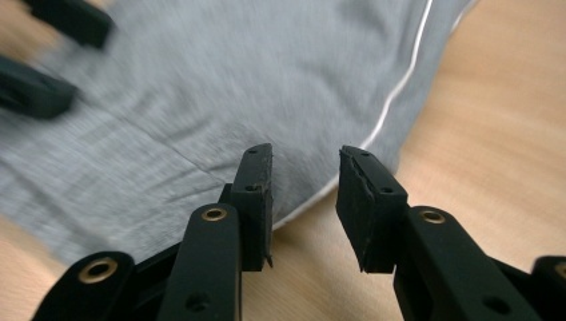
The point at <122, 193> and the point at <87, 24>: which one is nearer to the camera?
The point at <122, 193>

Estimate how far from the lens the point at <317, 281> is. A rough figure will do.
About 12 cm

Tell me which of the point at <123, 40> and the point at <63, 118> is more distant from the lens.
The point at <123, 40>

What distance is the point at <547, 169> from the camera at? A rough figure will do.
About 15 cm

